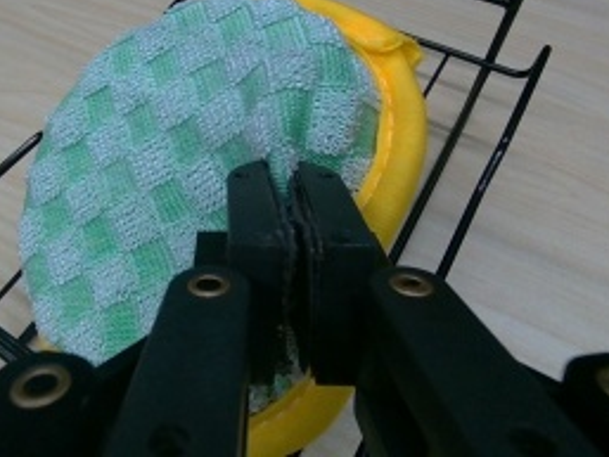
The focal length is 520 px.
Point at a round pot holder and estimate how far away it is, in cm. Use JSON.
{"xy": [264, 74], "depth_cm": 11.6}
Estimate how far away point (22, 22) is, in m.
0.316
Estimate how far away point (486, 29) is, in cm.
27.8
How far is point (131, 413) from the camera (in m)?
0.050
